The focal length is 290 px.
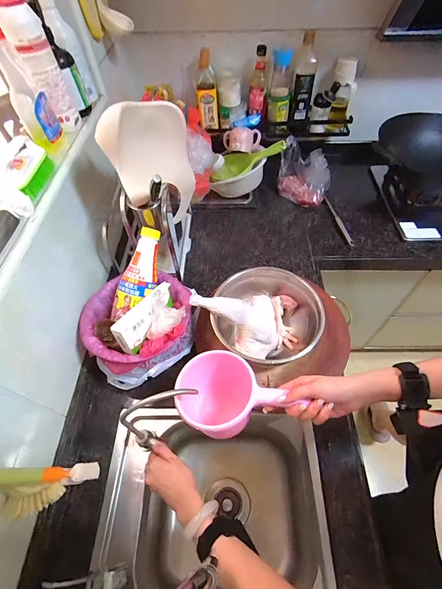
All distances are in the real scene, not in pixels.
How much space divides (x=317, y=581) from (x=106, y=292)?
2.273ft

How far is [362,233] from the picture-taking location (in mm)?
944

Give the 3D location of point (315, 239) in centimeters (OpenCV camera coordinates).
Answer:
(30.7, -17.6, 92.3)

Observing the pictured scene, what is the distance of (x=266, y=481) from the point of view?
0.667 meters

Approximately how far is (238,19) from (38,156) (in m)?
0.947

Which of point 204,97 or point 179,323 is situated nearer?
point 179,323

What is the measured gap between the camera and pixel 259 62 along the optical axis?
37.57 inches

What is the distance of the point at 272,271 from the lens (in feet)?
2.163

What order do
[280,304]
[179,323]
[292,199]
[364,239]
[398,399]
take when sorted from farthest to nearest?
[292,199] → [364,239] → [280,304] → [179,323] → [398,399]

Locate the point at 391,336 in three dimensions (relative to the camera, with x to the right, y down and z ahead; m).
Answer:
(0.833, 0.209, 1.362)

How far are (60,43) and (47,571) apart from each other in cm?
102.9

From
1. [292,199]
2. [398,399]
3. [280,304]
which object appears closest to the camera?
[398,399]

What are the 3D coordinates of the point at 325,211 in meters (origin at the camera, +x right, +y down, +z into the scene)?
(0.369, -0.287, 1.006)

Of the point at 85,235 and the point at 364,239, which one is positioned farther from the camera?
the point at 364,239

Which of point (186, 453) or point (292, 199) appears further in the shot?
point (292, 199)

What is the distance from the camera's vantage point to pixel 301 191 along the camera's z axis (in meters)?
1.005

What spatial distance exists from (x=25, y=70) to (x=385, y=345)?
161.2 centimetres

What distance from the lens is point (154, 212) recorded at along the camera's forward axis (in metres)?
0.651

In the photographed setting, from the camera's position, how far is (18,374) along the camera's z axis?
577mm

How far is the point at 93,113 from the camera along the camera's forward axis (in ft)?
2.623

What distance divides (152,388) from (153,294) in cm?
21.8

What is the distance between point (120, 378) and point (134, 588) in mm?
351

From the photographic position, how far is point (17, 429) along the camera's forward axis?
1.986 feet
